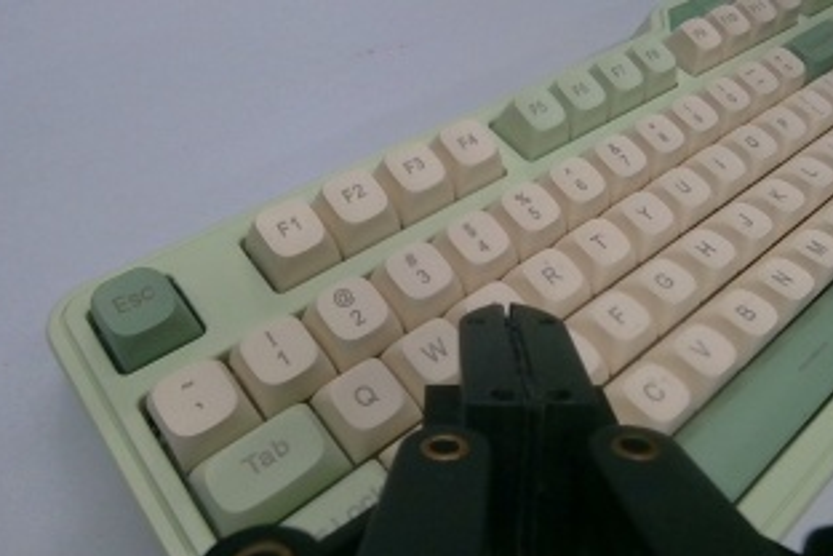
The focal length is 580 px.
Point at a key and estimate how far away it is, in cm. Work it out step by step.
Position in the image: (198, 407)
Endpoints: (176, 373), (222, 445)
Apparent size = √((222 - 176)² + (445 - 373)²) = 85 px
True size ≈ 1.8 cm
Depth = focal length × true size / apparent size = 580 × 1.8 / 85 = 12.3 cm
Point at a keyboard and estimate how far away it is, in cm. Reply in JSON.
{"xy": [730, 193], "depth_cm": 17.7}
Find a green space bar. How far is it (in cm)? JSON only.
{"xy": [746, 423], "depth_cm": 13.0}
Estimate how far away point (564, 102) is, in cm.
18.2
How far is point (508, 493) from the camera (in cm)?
7.6
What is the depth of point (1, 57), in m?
0.234
